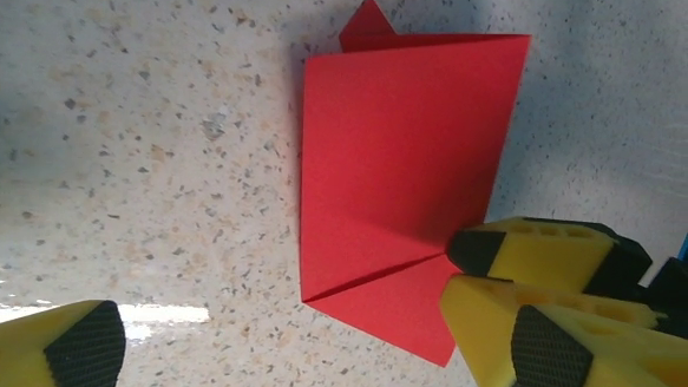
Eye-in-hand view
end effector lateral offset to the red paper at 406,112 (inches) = 1.3 to the right
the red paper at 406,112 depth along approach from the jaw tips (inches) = 3.5
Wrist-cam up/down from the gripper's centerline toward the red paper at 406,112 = up
